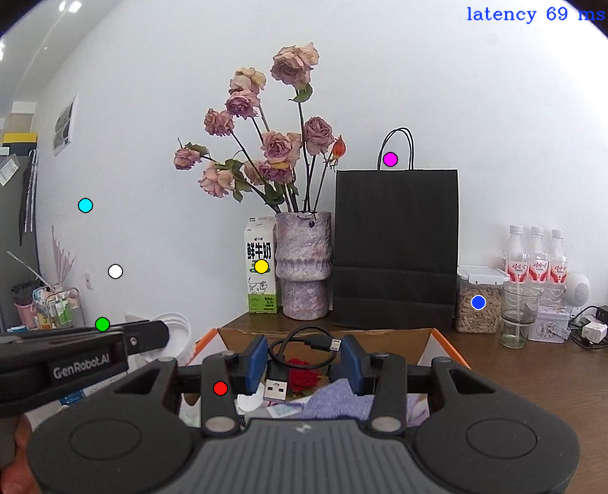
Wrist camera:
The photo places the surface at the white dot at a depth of 107.9 cm.
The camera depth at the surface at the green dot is 123.8 cm.
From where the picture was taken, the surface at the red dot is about 7.1 cm away.
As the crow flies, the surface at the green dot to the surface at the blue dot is 165.1 cm.
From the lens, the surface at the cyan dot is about 111.5 cm away.
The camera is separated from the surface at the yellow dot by 66.8 cm.
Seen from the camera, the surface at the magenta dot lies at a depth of 58.4 cm.
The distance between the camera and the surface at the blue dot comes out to 48.7 cm.
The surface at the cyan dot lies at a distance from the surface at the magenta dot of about 144.2 cm.
